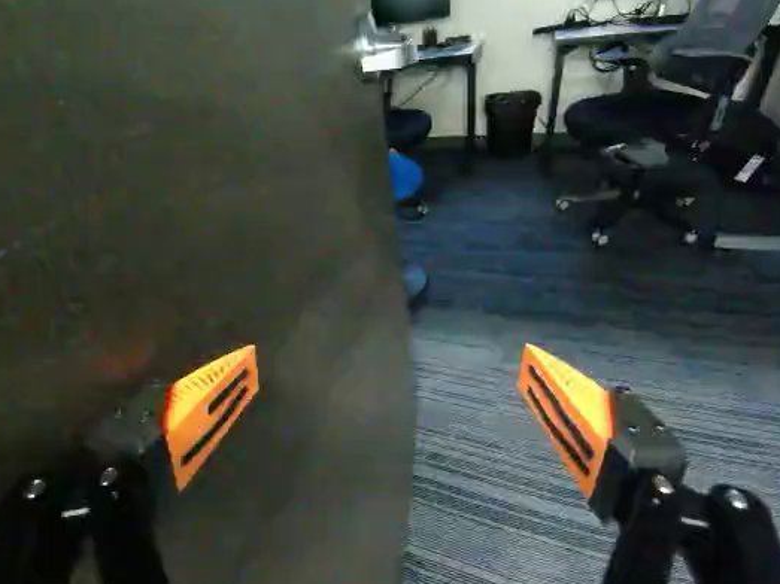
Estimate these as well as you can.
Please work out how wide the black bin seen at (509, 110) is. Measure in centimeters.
31.0 centimeters

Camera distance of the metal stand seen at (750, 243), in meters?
1.420 meters

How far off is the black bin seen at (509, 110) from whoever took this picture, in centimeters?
244.8 centimeters

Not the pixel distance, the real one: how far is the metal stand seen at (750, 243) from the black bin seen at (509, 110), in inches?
61.6 inches

